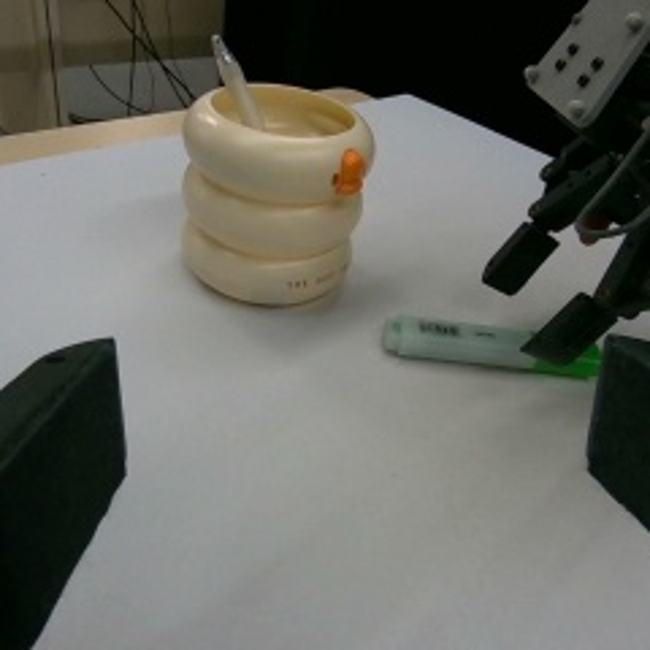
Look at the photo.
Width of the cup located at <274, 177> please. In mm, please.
93 millimeters
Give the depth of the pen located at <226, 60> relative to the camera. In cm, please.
31.6 centimeters
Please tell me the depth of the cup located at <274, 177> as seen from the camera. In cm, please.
28.3 centimeters
